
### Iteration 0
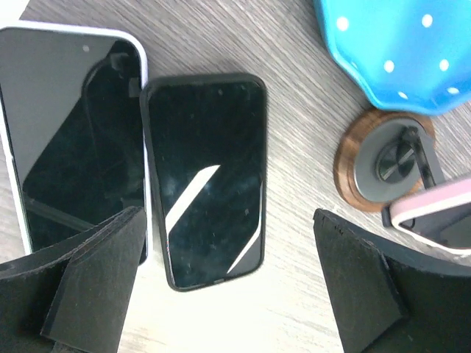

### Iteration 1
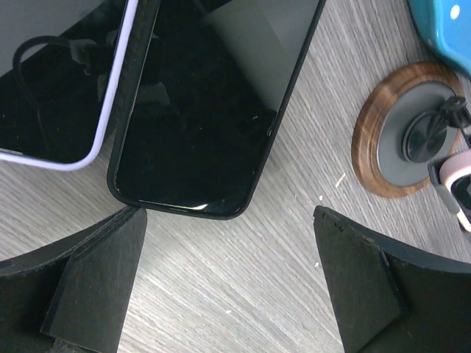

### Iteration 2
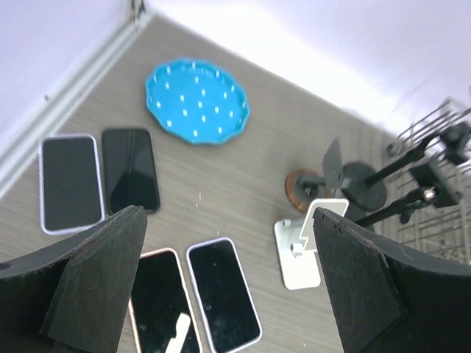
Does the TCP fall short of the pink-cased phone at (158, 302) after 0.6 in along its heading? Yes
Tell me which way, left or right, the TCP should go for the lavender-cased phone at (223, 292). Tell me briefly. Looks like left.
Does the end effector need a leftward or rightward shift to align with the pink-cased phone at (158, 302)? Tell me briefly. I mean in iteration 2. The answer is left.
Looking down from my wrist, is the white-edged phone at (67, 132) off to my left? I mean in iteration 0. Yes
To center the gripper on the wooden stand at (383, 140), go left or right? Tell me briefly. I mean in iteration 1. Pretty sure it's right.
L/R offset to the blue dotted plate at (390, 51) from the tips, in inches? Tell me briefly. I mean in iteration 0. Should be 4.3 in to the right.
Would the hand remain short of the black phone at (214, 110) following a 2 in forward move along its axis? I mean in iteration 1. No
